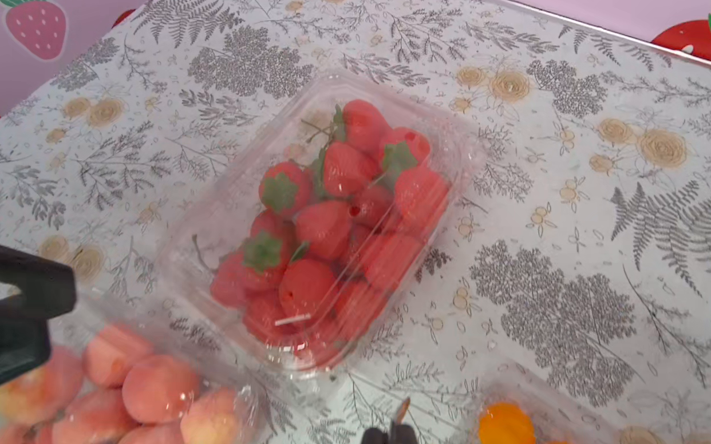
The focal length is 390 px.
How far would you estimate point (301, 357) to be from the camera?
0.250 m

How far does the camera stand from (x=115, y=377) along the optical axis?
0.272 m

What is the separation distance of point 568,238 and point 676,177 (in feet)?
0.374

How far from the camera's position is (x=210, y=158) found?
40.4 cm

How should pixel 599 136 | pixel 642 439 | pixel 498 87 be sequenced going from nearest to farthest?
pixel 642 439
pixel 599 136
pixel 498 87

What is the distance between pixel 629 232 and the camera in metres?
0.296

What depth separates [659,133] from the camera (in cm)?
33.5

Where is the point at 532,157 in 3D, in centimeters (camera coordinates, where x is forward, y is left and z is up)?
(34.4, -16.4, 5.6)

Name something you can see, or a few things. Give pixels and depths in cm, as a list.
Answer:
- sticker [402,407]: 25.6 cm
- strawberry box [318,218]: 27.2 cm

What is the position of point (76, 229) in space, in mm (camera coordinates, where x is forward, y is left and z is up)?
(386, 260, -8)

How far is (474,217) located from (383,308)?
0.422ft

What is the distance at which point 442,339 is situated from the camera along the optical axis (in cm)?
28.1

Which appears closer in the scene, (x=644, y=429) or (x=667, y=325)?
(x=644, y=429)

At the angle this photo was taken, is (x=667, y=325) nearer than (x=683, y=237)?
Yes

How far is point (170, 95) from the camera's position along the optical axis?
46.1cm

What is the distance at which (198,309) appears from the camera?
0.323m

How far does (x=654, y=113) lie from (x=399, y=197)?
27.5cm

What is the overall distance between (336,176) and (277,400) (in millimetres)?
158
